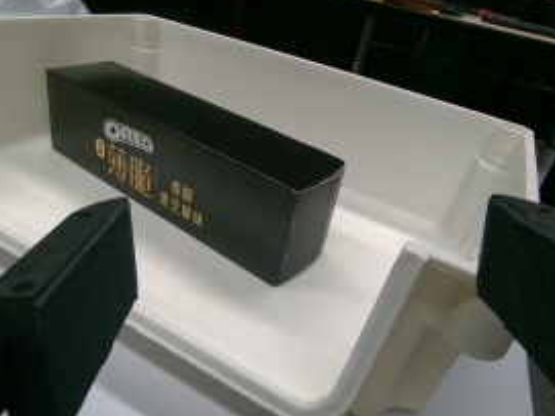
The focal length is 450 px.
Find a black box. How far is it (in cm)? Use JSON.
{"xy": [238, 183], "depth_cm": 20.6}
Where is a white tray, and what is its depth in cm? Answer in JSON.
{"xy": [340, 343], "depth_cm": 19.7}
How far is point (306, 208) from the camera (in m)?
0.202
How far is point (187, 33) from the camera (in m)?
0.349
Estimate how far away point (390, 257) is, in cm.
26.4
